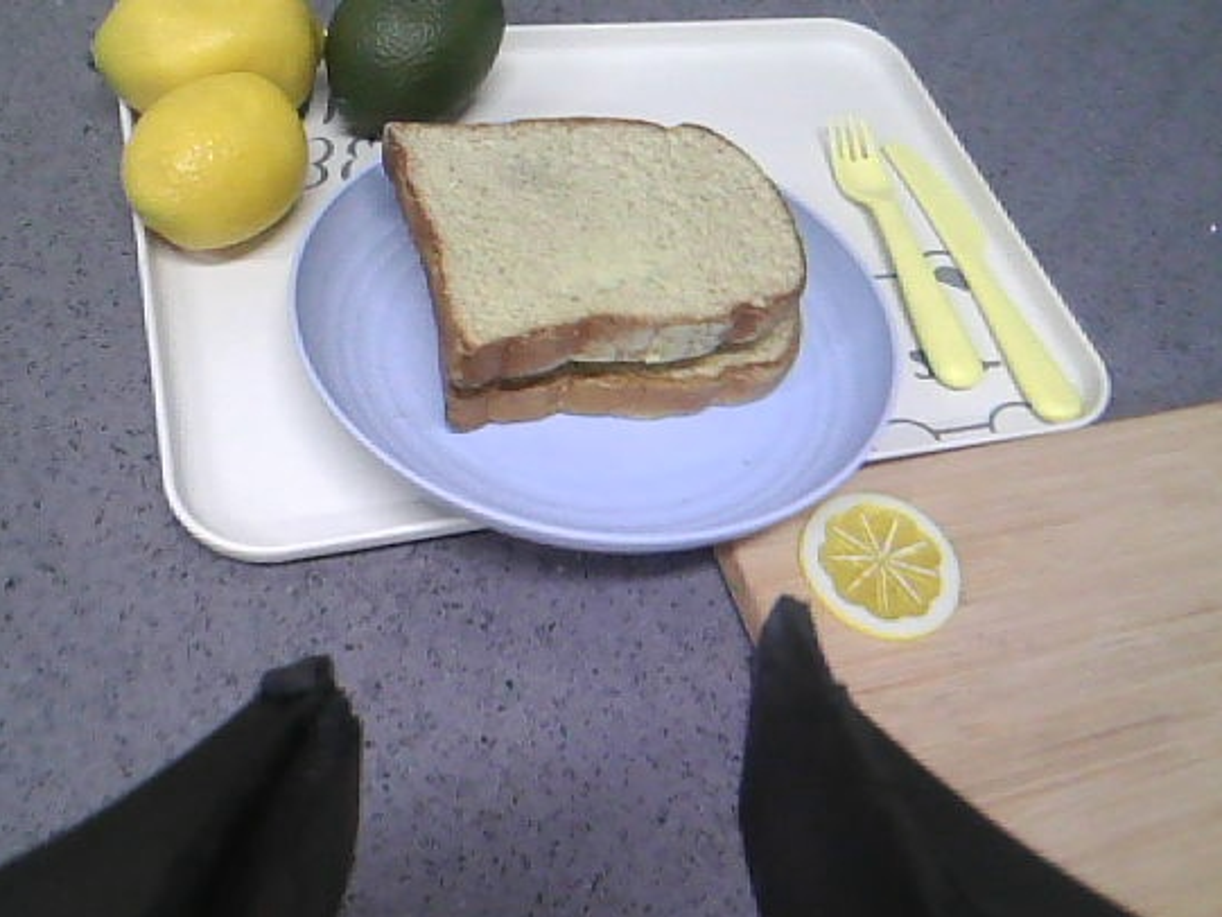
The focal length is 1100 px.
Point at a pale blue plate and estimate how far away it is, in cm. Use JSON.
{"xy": [701, 479], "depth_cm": 39.9}
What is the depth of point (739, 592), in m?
0.383
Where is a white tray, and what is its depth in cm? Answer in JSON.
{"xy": [265, 479], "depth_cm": 38.4}
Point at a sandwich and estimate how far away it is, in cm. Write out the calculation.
Position in the image: (615, 260)
Endpoints: (429, 276), (803, 250)
Span in pixels = sqrt((803 - 429)^2 + (276 - 250)^2) = 375 px
True span: about 13.8 cm
Distance from the camera = focal length * true span / span in pixels = 1100 * 13.8 / 375 = 40.5 cm
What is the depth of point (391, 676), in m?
0.354
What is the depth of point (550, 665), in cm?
36.6
